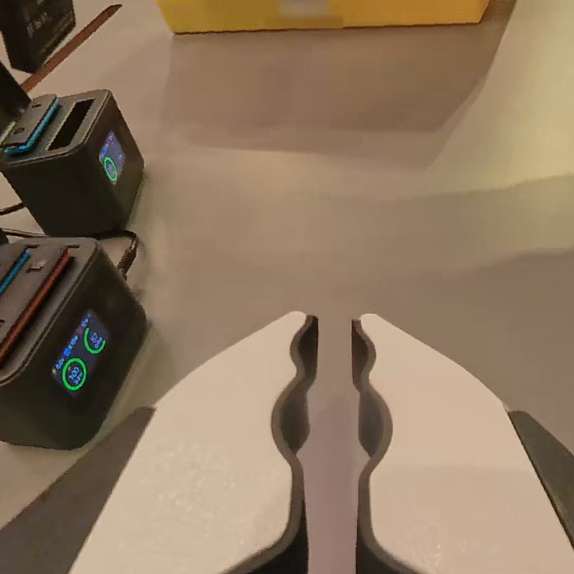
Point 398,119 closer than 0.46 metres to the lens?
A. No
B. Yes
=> B
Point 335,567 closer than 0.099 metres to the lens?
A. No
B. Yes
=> A
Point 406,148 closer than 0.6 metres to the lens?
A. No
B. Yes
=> B
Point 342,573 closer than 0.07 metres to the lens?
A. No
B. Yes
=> A
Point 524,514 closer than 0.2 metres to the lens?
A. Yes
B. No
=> A
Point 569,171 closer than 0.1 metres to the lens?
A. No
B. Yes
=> A
